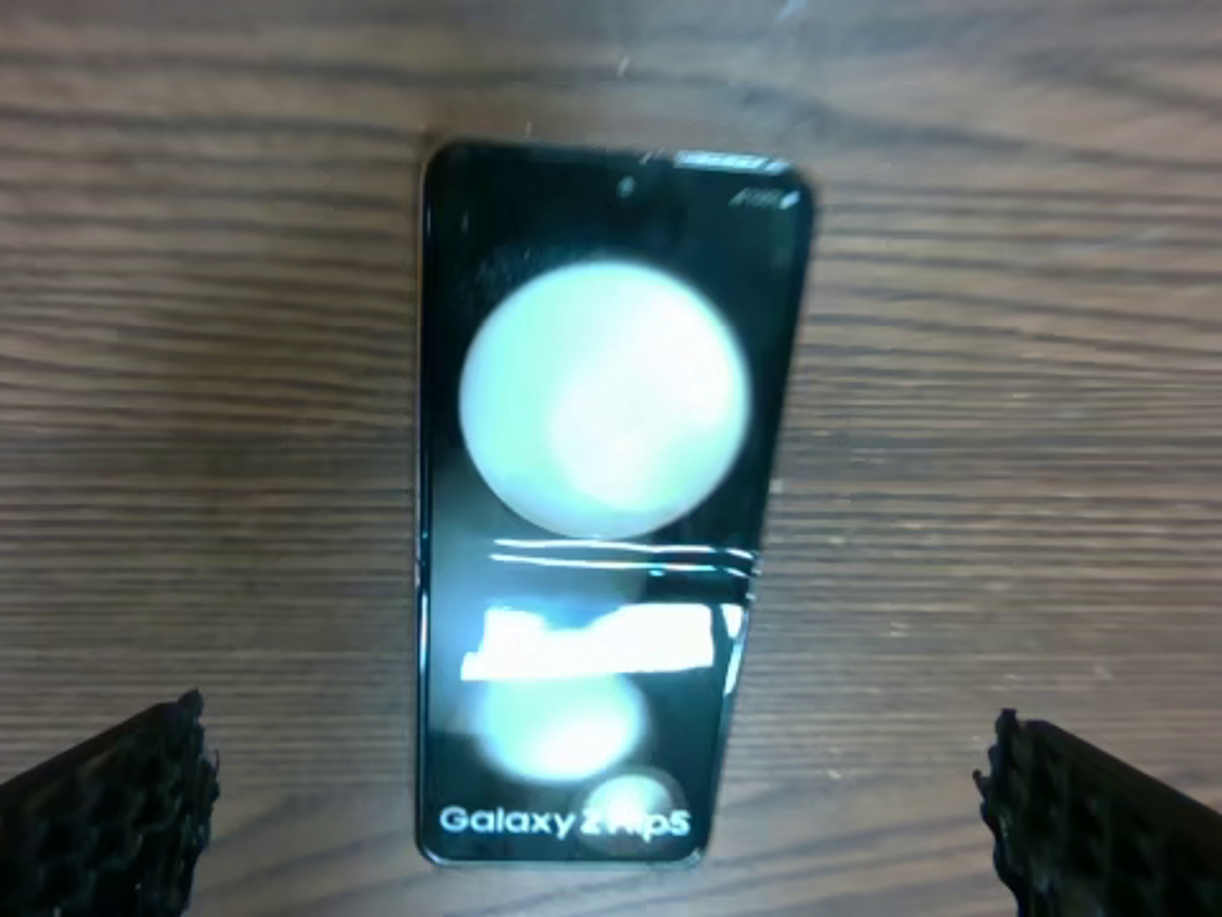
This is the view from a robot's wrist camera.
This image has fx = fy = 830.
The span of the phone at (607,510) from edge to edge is 7 centimetres.
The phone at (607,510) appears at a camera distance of 17 centimetres.
